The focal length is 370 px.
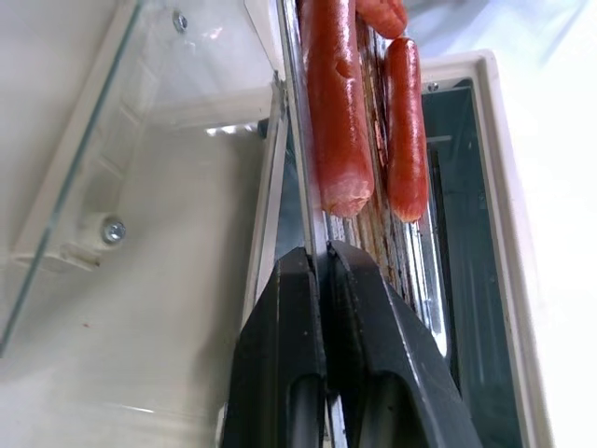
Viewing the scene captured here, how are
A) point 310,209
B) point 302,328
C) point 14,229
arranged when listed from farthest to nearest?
point 14,229
point 310,209
point 302,328

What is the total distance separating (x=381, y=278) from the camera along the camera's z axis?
7.3cm

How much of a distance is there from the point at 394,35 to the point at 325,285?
14.9cm

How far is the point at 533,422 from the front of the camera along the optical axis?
0.590 ft

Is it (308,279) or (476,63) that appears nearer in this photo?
(308,279)

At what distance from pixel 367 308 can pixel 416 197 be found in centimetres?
9.1

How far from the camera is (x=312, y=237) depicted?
9.0 cm

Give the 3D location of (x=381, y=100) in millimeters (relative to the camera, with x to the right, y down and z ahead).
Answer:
(40, -57, 169)

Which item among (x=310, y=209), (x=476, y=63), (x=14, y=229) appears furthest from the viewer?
(x=476, y=63)

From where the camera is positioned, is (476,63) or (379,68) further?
(476,63)

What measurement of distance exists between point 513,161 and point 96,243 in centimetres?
24.4

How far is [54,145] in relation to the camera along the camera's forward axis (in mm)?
161

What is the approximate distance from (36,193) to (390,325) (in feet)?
0.503

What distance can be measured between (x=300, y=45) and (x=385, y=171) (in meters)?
0.067

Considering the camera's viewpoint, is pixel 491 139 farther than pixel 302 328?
Yes

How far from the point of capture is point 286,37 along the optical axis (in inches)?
4.21

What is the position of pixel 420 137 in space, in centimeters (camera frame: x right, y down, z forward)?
(5.3, -3.6, 15.4)

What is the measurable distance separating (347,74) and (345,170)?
1.15 inches

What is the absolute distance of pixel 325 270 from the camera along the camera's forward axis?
0.281 feet

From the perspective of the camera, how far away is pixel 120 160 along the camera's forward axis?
0.199m

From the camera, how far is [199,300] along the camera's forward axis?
26.1cm

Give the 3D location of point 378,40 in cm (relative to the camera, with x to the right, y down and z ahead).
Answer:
(4.1, -8.9, 17.8)

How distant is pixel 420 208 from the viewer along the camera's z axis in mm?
147
